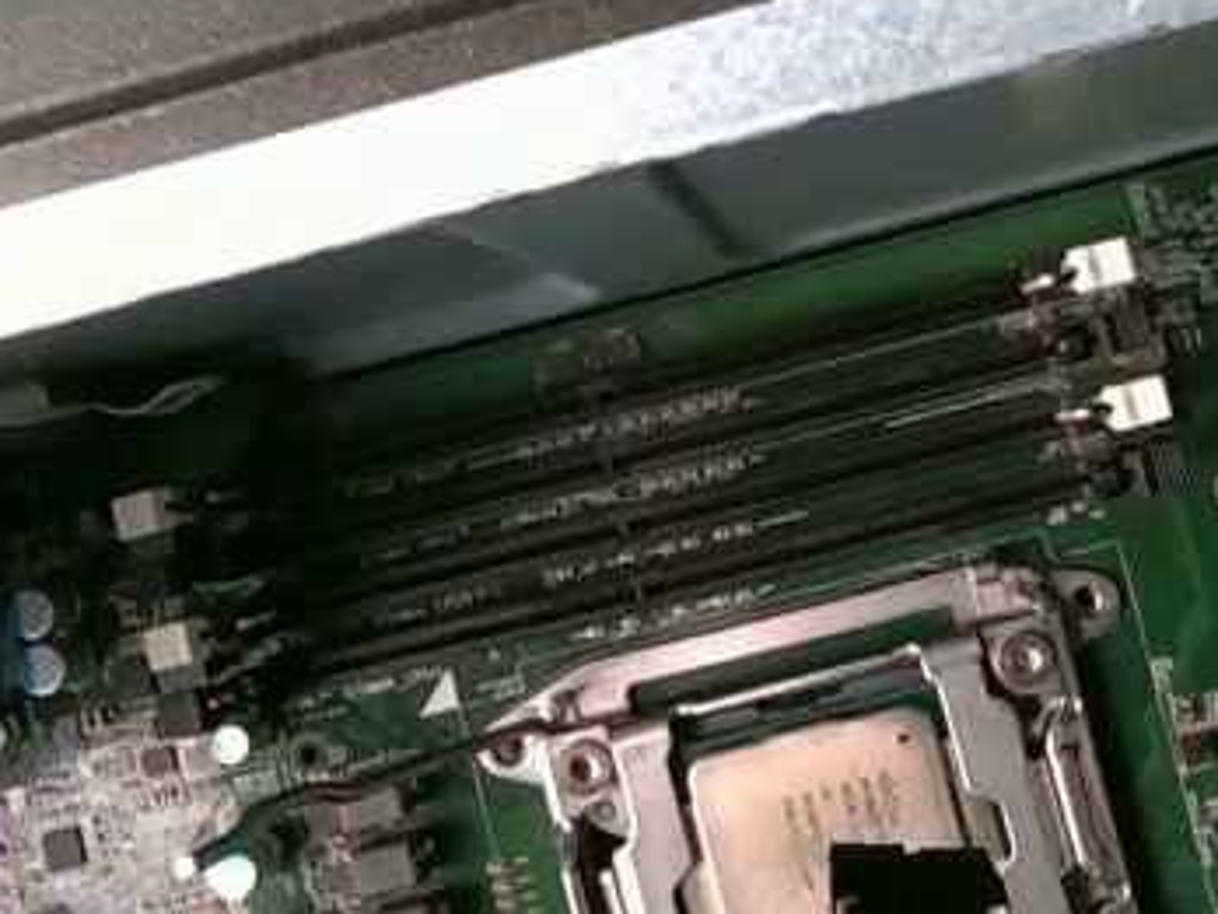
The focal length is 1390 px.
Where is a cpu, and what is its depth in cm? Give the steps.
Pixel: (803, 807)
Edges: (702, 876), (955, 809)
Size in the image = √((955 − 702)² + (876 − 809)²) = 262 px
Real size ≈ 4.0 cm
Depth = focal length × real size / size in the image = 1390 × 4.0 / 262 = 21.2 cm
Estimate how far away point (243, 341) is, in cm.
20.0
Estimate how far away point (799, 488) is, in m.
0.217
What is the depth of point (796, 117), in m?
0.072
